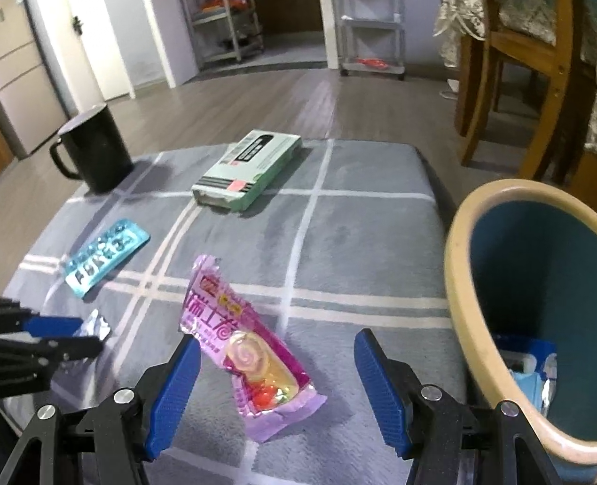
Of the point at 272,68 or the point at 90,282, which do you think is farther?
the point at 272,68

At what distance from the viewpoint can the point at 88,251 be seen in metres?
0.252

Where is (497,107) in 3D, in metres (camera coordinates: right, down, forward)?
(0.937, -0.649, 1.012)

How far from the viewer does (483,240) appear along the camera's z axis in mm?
234

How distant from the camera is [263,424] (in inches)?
5.24

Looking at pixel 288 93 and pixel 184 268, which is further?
pixel 288 93

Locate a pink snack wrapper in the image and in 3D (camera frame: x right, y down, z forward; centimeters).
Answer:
[248,349], at (-2.8, 6.1, 15.5)

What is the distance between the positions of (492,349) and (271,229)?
194mm

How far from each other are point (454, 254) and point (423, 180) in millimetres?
132

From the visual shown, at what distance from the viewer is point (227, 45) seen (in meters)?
2.112

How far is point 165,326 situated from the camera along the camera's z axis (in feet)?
0.634

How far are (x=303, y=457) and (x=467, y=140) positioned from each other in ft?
2.652

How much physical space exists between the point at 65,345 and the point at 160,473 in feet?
0.354

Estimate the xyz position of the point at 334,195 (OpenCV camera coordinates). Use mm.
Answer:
(34, -45, 272)

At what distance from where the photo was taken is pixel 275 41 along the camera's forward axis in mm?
2492

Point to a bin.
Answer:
(560, 330)

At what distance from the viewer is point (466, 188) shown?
2.093 ft

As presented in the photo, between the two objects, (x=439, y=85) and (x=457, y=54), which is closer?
(x=457, y=54)

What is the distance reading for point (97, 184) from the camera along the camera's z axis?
0.332 m
